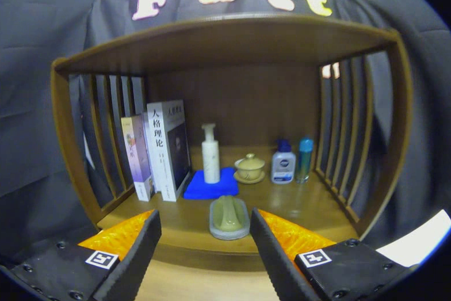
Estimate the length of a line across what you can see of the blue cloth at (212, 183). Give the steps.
Physical size ~ 12.7 cm
Edges: (187, 186), (235, 181)
Size in the image = sqrt((235 - 187)**2 + (186 - 181)**2) = 48 px
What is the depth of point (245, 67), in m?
0.497
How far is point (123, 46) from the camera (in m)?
0.217
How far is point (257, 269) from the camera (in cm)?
29.0
